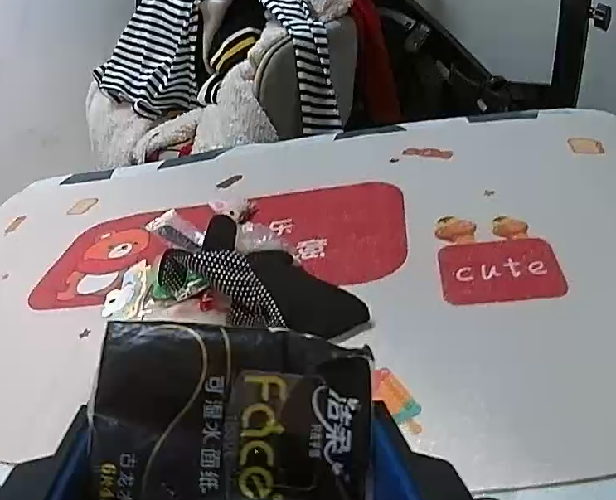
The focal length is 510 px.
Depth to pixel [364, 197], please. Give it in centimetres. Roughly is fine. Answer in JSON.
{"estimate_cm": 50}
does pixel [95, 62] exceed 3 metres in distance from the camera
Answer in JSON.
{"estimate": false}
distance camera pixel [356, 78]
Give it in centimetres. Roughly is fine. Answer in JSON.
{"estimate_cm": 105}
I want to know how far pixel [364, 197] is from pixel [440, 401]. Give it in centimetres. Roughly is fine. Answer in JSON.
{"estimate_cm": 27}
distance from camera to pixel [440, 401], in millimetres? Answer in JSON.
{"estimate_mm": 272}
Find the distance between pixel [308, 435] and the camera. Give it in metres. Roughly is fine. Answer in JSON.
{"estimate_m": 0.10}
